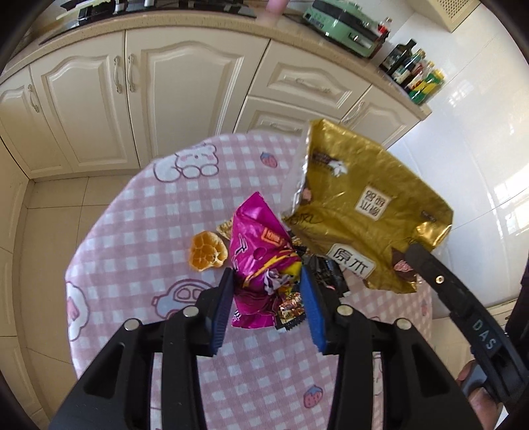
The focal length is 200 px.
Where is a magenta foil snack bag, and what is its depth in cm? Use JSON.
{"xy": [265, 260], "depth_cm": 11.2}
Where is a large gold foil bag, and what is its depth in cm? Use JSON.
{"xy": [351, 202], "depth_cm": 12.9}
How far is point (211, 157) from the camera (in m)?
0.231
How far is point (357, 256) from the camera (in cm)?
13.3
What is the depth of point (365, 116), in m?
0.706
